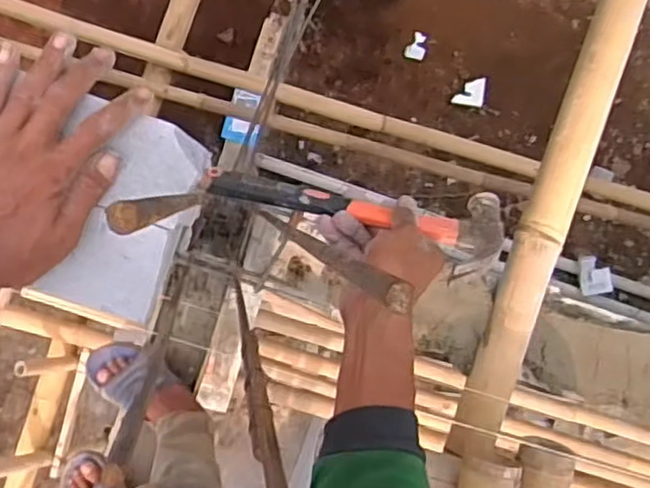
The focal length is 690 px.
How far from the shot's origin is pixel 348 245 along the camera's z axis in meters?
0.626

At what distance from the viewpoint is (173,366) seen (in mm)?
1328

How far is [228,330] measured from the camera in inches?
95.75

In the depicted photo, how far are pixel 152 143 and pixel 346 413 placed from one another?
24.3 cm

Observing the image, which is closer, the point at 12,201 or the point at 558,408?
the point at 12,201

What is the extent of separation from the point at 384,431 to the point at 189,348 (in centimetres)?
88.8

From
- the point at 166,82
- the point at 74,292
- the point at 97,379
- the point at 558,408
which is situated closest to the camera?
the point at 74,292

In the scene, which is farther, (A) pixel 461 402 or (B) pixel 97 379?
(B) pixel 97 379

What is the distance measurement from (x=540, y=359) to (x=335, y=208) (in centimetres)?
51.8

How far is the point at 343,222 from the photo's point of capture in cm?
61.8

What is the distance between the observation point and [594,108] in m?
0.940

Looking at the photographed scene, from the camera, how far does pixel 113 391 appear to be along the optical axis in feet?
4.266

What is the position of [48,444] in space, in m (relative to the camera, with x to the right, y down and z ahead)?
(-0.947, 0.684, 2.371)

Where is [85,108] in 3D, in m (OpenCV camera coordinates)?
(-0.170, -0.096, 0.492)

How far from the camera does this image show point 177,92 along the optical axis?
2414mm

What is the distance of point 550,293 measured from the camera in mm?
1030

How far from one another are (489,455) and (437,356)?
0.174 m

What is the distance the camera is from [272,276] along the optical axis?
46.01 inches

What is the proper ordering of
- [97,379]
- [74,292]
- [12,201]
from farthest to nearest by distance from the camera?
[97,379], [74,292], [12,201]

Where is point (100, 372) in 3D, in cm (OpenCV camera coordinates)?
(-42.6, 24.5, 131.6)

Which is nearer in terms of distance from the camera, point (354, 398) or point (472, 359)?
point (354, 398)

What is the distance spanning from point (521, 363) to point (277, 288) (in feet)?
1.346

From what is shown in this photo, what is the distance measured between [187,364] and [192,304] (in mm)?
118
